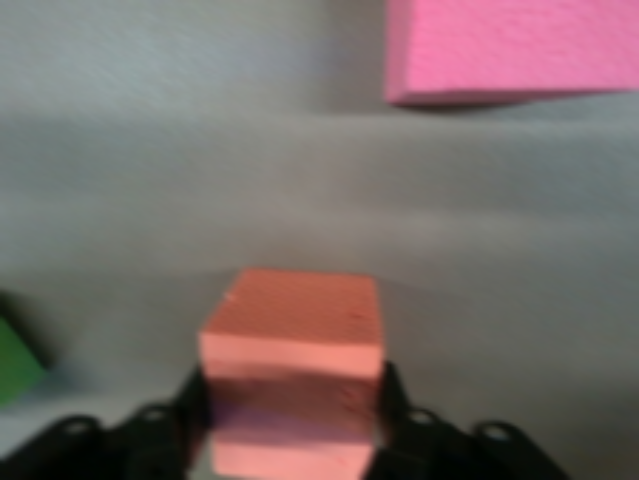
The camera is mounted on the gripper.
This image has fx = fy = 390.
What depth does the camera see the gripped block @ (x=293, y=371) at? It's roughly 0.127 metres from the lens.
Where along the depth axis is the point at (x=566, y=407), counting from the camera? It's roughly 0.193 metres from the lens.
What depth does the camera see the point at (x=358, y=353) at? I'd say 0.123 metres.
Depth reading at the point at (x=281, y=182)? Roughly 0.168 metres.
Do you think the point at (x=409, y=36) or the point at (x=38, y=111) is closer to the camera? Closer: the point at (x=409, y=36)
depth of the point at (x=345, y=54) Depth: 0.150 metres.
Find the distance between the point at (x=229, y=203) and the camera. 0.172 metres.
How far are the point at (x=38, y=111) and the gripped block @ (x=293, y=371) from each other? ~0.154 metres
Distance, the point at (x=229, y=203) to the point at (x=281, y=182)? Best guess: 0.025 metres.
